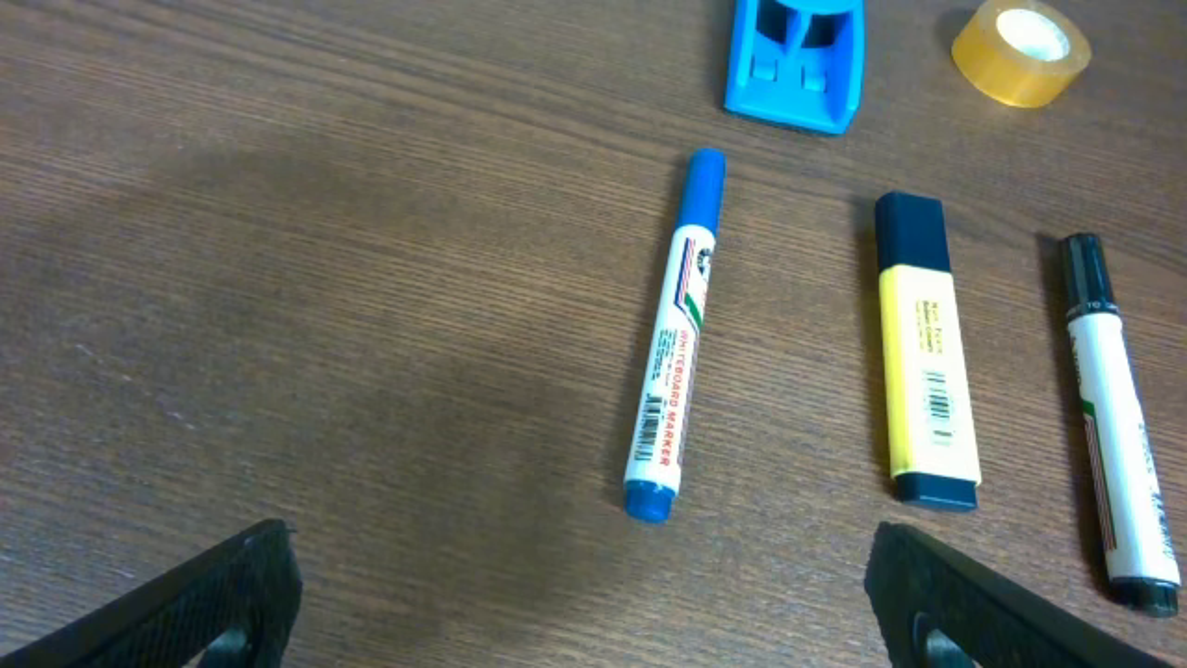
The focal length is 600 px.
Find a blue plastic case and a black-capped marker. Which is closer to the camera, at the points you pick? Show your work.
Blue plastic case: pixel (798, 56), depth ≈ 26.9 cm
Black-capped marker: pixel (1110, 436), depth ≈ 19.6 cm
Depths: 19.6 < 26.9
Closer to the camera: black-capped marker
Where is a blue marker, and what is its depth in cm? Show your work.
Position in the image: (674, 334)
Edge pixels: (654, 331), (698, 337)
Size in the image = √((698 - 654)² + (337 - 331)²) = 44 px
Physical size ≈ 1.4 cm
Depth = focal length × physical size / size in the image = 600 × 1.4 / 44 = 19.1 cm
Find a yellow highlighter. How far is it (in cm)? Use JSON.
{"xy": [924, 353], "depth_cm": 19.8}
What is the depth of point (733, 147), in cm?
25.1
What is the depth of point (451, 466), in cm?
17.9
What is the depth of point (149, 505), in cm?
16.5
